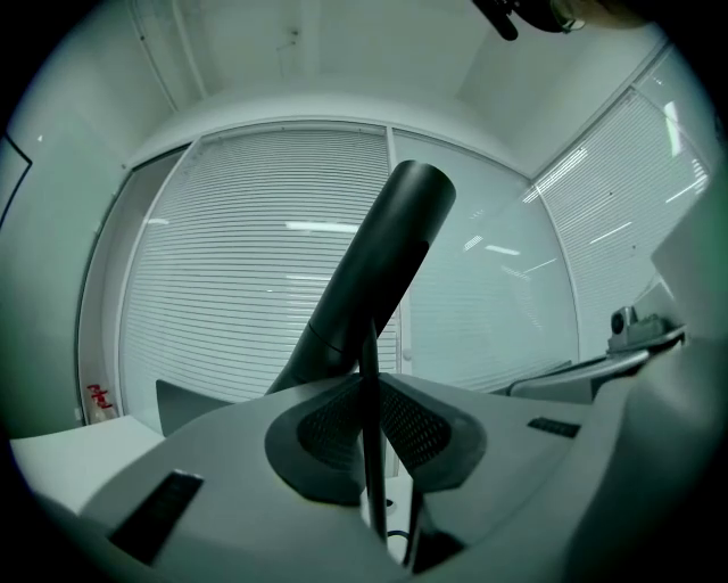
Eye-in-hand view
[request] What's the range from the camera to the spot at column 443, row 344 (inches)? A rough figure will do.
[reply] 21
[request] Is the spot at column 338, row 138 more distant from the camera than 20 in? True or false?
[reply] True.
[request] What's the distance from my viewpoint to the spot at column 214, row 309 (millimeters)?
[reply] 458
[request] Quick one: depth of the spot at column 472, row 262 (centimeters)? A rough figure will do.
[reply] 63
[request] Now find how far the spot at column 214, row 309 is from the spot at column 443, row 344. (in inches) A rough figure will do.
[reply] 30
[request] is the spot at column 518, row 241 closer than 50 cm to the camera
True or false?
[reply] False.
